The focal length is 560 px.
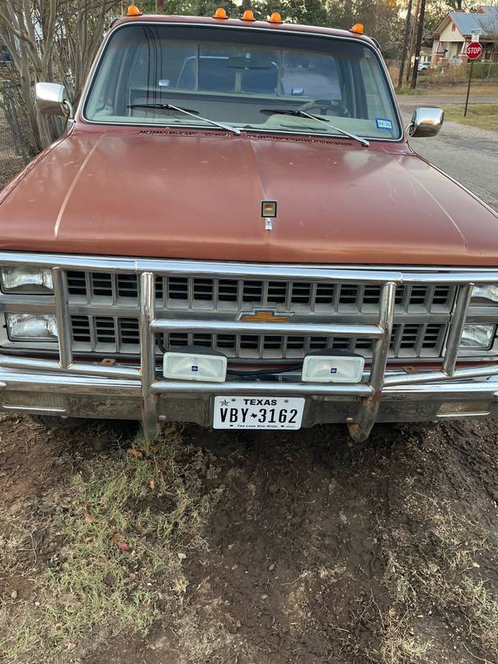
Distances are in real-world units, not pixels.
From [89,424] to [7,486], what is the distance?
58cm

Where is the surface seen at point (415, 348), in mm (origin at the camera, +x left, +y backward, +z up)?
(-735, -2477, -72)

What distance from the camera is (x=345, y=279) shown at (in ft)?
7.02

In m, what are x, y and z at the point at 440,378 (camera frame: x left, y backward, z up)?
(-0.83, -2.42, -0.20)

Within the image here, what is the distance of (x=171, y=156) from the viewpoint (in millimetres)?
2830

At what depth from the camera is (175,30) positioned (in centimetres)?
362

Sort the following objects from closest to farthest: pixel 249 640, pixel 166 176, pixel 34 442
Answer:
pixel 249 640, pixel 166 176, pixel 34 442

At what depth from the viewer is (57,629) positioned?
2143mm

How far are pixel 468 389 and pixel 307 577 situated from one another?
107cm

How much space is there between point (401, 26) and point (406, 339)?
60259mm

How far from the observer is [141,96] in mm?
3541

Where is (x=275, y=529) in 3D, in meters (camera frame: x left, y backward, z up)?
(-0.13, -2.66, -0.92)

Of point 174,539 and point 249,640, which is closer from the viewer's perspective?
point 249,640

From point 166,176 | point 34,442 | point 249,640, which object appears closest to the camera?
point 249,640

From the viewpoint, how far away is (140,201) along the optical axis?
7.49ft

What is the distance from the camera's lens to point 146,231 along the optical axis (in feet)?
6.97

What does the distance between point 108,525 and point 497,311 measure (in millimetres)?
1988

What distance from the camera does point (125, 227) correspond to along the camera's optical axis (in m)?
2.13

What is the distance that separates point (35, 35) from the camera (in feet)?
26.2

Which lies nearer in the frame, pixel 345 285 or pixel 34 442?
pixel 345 285

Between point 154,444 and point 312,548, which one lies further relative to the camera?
point 154,444

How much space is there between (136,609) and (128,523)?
460mm

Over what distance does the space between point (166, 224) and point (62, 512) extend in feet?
4.81
